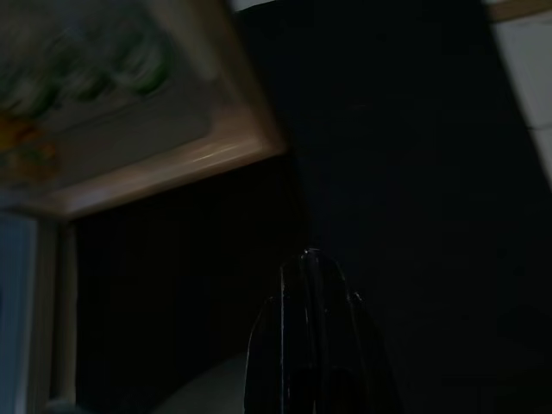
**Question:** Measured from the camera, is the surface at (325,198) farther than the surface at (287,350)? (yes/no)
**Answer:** yes

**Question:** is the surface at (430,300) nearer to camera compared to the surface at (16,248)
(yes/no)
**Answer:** yes

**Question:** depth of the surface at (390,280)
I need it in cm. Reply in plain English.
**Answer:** It's about 40.4 cm away.

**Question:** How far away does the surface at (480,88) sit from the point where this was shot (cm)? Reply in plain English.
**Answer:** It's about 43.6 cm away.

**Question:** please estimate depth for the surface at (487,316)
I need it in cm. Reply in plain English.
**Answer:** It's roughly 37.5 cm from the lens.

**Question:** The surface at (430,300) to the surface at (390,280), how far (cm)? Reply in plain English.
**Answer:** Estimated: 4.7 cm.

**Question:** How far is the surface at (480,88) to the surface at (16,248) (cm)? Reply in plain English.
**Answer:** Looks like 64.7 cm.

